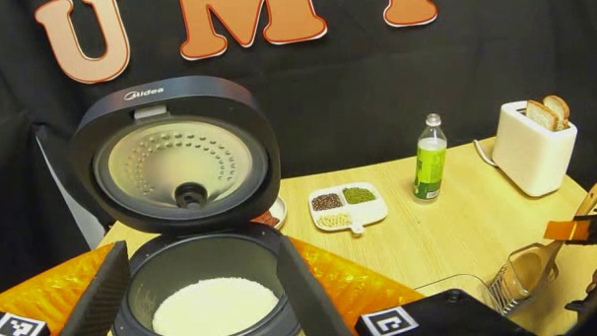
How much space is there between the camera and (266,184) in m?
0.399

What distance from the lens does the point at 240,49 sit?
710 millimetres

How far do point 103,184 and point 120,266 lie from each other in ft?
0.869

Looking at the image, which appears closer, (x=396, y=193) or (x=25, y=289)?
(x=25, y=289)

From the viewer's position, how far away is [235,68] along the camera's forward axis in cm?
73.6

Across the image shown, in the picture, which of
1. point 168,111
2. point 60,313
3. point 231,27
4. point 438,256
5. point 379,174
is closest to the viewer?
point 60,313

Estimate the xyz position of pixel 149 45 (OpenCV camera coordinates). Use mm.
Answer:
(-379, -363, 694)

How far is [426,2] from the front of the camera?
25.81 inches

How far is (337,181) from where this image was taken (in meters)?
0.844

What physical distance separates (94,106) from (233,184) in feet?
0.685

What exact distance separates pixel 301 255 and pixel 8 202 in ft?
3.380

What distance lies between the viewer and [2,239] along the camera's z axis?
2.038ft

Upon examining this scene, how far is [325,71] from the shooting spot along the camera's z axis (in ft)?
2.443

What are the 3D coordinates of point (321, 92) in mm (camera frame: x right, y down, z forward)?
(64, -210, 772)

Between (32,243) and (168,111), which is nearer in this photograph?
(168,111)

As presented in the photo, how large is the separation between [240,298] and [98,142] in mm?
340

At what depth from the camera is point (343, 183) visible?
0.834m

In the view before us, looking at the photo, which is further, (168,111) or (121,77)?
(121,77)

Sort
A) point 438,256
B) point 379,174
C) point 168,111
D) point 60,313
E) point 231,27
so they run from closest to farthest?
point 60,313, point 168,111, point 438,256, point 231,27, point 379,174

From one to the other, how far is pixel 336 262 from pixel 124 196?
0.339 m

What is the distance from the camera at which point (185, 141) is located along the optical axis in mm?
319

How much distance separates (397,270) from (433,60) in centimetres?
56.6

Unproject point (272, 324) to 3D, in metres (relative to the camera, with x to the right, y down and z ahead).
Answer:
(-0.012, 0.196, 0.309)
